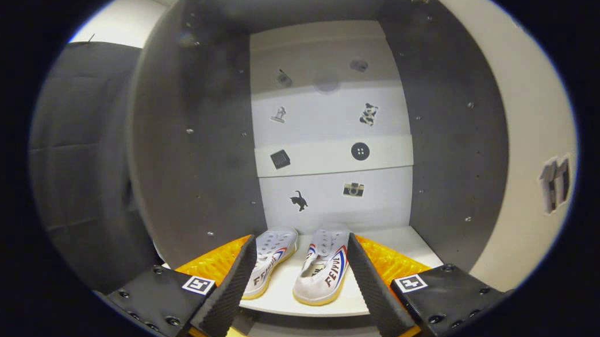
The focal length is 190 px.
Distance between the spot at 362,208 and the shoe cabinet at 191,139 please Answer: Roughly 0.347 m.
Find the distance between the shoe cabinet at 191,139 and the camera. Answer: Roughly 0.210 m.
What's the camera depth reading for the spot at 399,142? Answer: Roughly 0.346 m.
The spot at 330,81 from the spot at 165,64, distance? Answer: Roughly 0.323 m.
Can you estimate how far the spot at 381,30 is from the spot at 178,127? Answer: Roughly 0.505 m.
